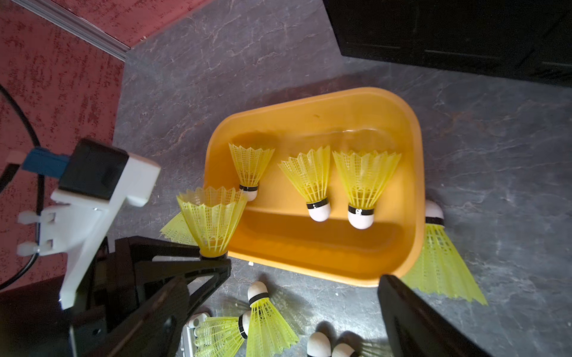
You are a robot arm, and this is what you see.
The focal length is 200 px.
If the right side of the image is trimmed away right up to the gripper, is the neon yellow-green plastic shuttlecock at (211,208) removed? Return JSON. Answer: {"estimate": "no"}
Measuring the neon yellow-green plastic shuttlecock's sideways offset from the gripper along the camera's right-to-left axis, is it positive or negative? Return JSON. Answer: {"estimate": "positive"}
